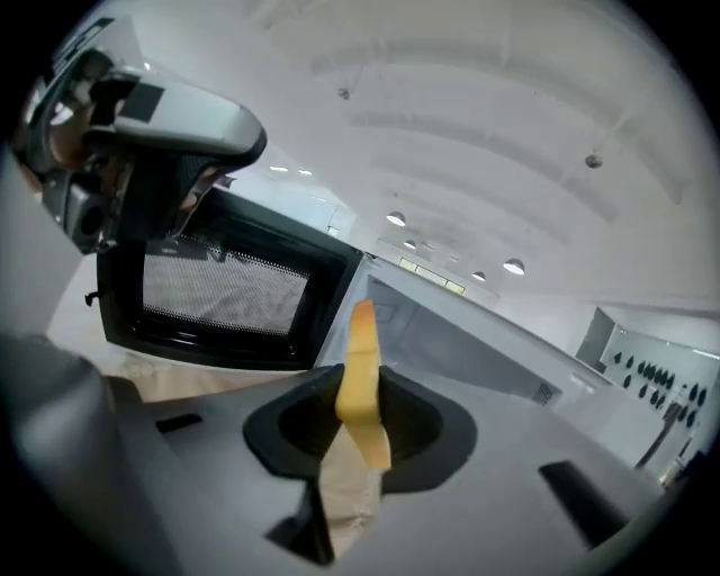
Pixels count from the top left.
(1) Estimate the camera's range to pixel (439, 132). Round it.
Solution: Approximately 229 cm.
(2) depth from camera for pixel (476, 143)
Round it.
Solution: Somewhere near 210 cm.
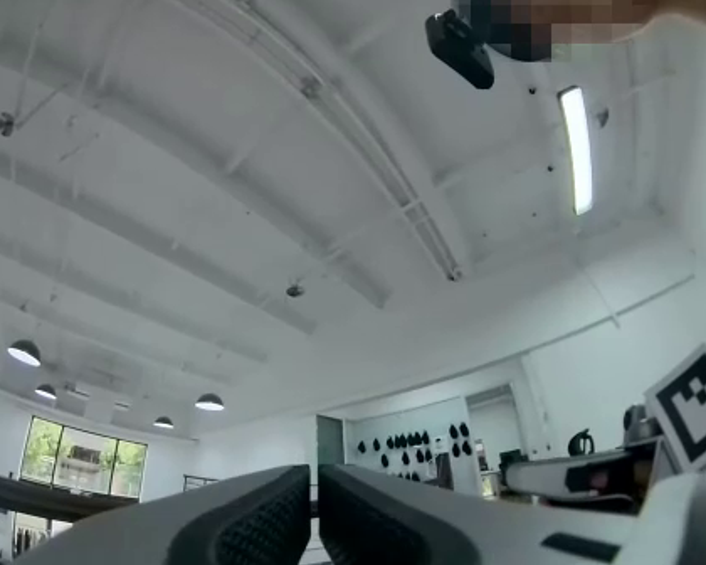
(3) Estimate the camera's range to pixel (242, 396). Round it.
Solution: Approximately 492 cm.
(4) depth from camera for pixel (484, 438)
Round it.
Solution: Somewhere near 458 cm.
